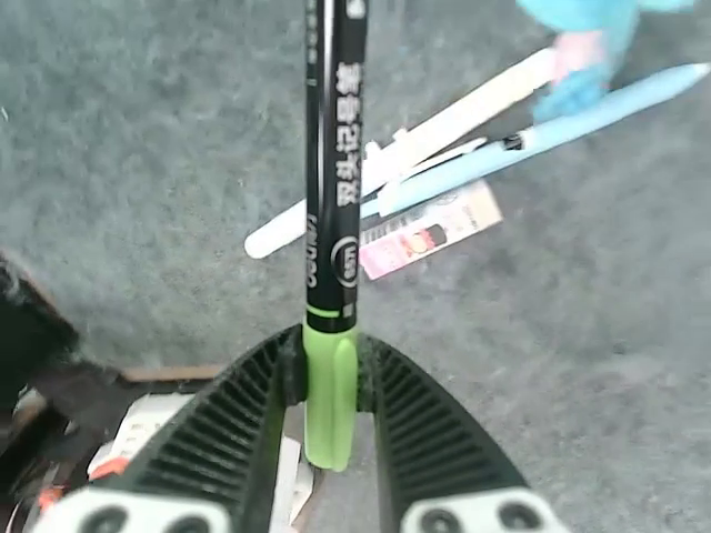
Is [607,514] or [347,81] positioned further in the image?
[607,514]

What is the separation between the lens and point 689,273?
0.230 m

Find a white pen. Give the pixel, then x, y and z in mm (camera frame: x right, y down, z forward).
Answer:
[444,117], at (36, -55, 193)

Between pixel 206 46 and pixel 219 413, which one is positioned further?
pixel 206 46

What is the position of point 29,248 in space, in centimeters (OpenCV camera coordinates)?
(-13.8, -0.6, 21.8)

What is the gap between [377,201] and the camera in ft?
0.675

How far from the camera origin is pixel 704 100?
0.200 meters

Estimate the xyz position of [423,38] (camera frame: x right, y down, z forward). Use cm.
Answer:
(2.7, -8.3, 18.8)

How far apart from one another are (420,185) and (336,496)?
177mm

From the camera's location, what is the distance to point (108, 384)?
245 mm

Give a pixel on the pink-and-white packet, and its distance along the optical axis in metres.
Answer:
[429, 234], 0.207 metres

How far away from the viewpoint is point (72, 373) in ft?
0.788

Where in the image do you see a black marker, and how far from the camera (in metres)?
[330, 221], 0.105 metres

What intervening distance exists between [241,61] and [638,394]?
0.799 feet

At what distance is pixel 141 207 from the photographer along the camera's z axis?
21.1 cm

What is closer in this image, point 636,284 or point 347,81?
point 347,81

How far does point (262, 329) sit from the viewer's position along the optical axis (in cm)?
23.5

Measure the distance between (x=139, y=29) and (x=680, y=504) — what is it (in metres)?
0.363

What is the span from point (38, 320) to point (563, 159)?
236 millimetres

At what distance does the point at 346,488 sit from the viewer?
272 millimetres
